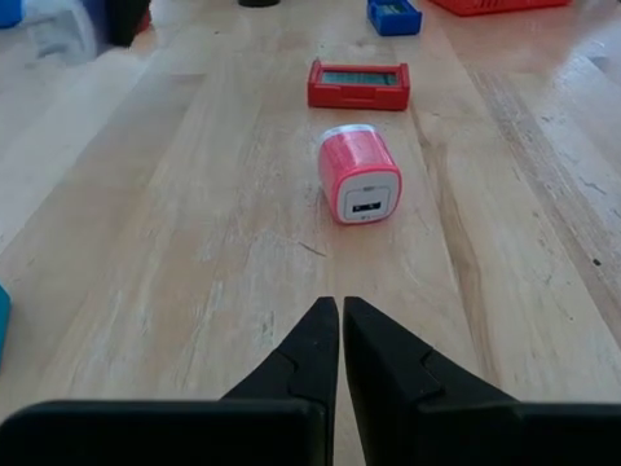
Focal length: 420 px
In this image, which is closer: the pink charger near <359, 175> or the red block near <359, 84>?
The pink charger.
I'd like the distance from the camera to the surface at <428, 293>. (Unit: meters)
0.157 meters.
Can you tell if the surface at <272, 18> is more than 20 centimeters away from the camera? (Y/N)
Y.
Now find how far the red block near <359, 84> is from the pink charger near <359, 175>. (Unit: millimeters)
113 millimeters.
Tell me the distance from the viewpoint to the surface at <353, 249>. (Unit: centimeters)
17.4 centimeters.
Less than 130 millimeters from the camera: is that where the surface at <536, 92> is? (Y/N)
N.
